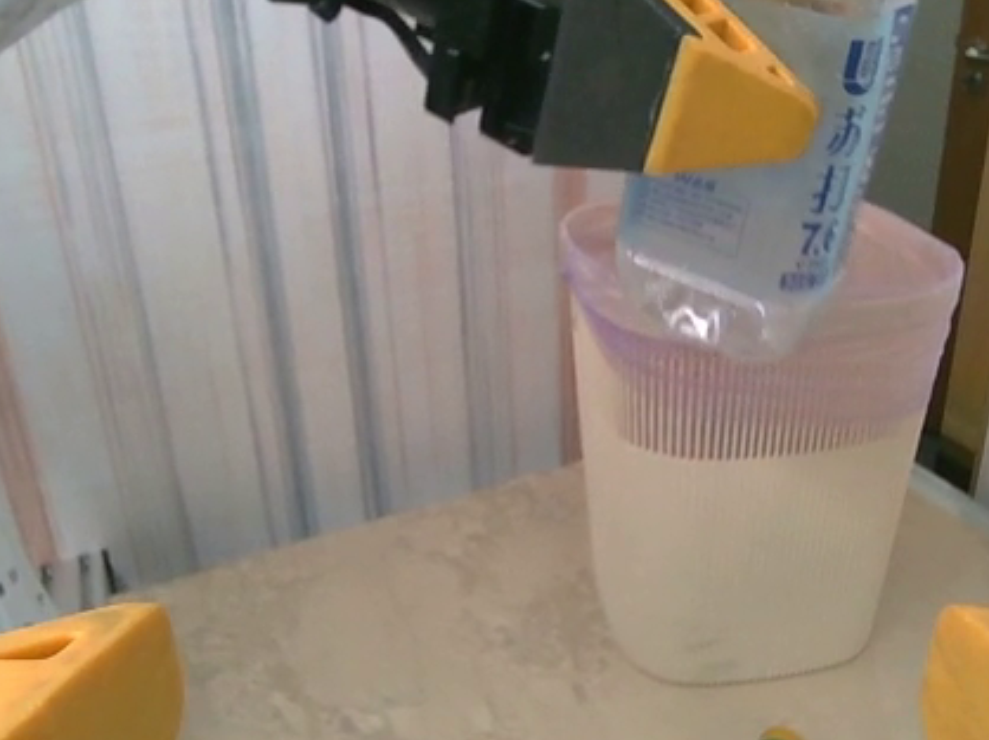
- What left-right shift would put the TCP in line with the held bottle located at <798, 36>? Measure in inches.
- 2.3 inches right
- on the wrist cam picture how far up or down is the held bottle located at <798, 36> from where the fingers aim
Measure in inches.
- 1.2 inches up
- how far is the held bottle located at <798, 36> in front of gripper along the direction its pointing
Measure in inches.
- 6.5 inches
